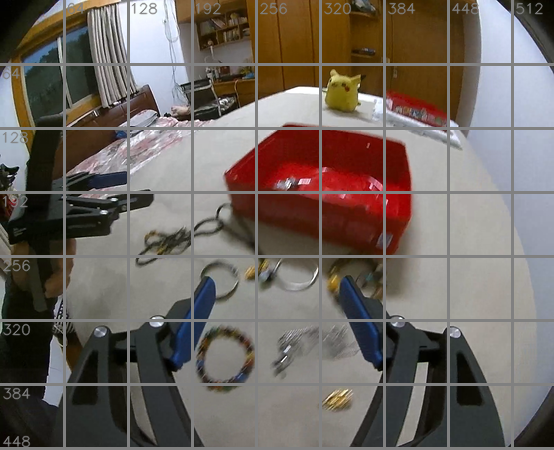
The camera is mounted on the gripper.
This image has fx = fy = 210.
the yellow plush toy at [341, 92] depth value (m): 0.618
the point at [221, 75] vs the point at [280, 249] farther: point at [221, 75]
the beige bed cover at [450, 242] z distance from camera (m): 0.244
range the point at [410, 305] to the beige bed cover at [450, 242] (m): 0.140
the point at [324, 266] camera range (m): 0.245
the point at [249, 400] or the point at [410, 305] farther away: point at [410, 305]
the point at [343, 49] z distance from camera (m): 1.434
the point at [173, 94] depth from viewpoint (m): 2.332
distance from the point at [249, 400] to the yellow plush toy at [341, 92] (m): 0.830
